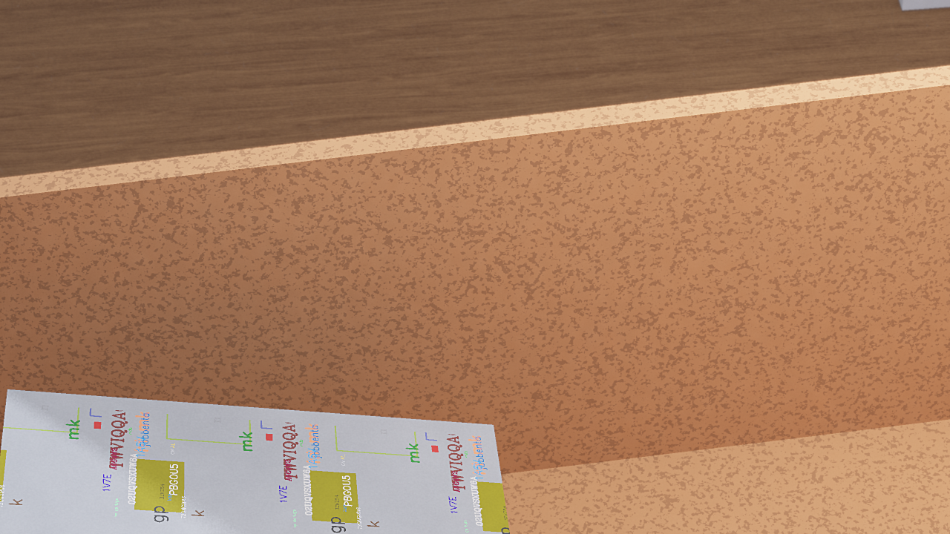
How far is the surface at (x=326, y=509) from me, looking through this camera?
a. 0.6 metres
b. 0.3 metres
a
How far away does the surface at (x=227, y=143) sit from the point where this was shot?
a. 1.3 metres
b. 0.3 metres
c. 0.6 metres
d. 2.6 metres
d
From this vantage point, how far off is the surface at (x=670, y=56)?
a. 2.6 metres
b. 1.8 metres
c. 1.3 metres
a
i need the depth for the surface at (x=696, y=64)
a. 4.9 metres
b. 1.4 metres
c. 2.6 metres
d. 0.7 metres
c
At what distance from the camera does the surface at (x=924, y=54) appear?
a. 2.6 metres
b. 1.4 metres
c. 0.7 metres
d. 0.4 metres
a
Need depth of the surface at (x=202, y=48) from the camera.
a. 2.7 metres
b. 5.8 metres
a
how far is it the surface at (x=924, y=54) to the surface at (x=202, y=48)
a. 1.0 metres
b. 1.6 metres
c. 0.6 metres
d. 0.4 metres
a
